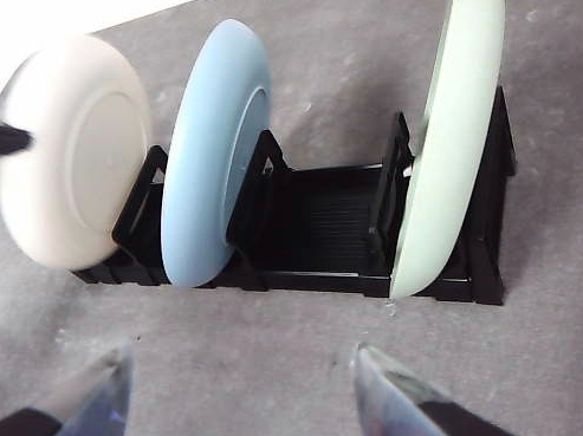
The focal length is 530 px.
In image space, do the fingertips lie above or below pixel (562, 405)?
Above.
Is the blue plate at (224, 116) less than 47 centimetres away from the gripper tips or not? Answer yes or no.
Yes.
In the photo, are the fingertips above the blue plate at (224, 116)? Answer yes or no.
No.
